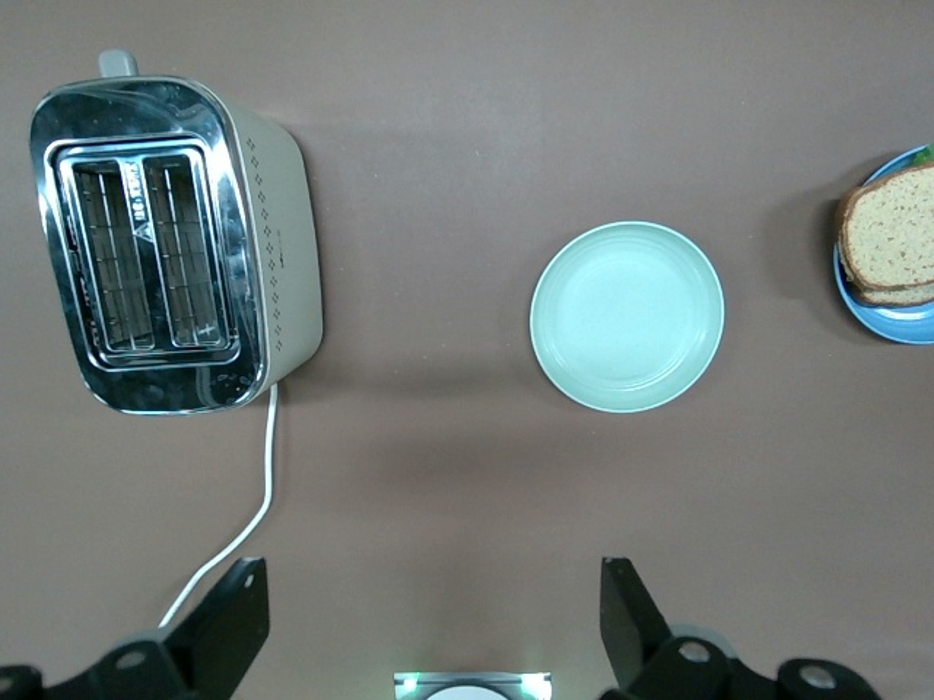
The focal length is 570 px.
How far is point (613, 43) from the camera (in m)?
0.546
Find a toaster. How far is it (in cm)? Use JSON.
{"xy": [177, 200], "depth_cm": 43.0}
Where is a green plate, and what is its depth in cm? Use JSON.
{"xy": [628, 302], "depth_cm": 59.2}
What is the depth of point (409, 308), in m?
0.605
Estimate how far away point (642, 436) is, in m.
0.627
